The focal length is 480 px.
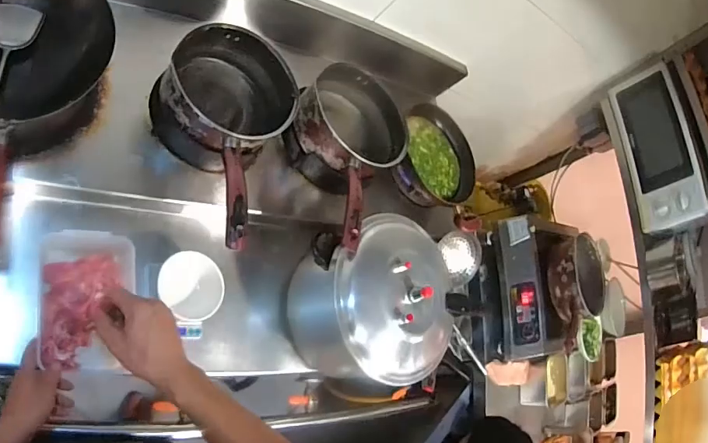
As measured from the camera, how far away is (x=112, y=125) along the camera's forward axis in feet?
2.417

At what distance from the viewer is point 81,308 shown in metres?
0.633

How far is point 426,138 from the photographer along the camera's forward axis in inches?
46.13

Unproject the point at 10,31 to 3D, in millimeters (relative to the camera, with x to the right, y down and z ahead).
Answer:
(-537, -321, 583)

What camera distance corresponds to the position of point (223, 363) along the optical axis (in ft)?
3.145

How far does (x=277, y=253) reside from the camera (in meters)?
0.908

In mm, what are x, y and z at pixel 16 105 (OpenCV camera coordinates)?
(-540, -196, 621)

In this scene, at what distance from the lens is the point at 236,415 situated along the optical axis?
45.2cm

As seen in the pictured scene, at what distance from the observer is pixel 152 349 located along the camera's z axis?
46.5 cm

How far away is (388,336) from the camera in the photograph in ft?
2.644

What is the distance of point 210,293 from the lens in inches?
29.59
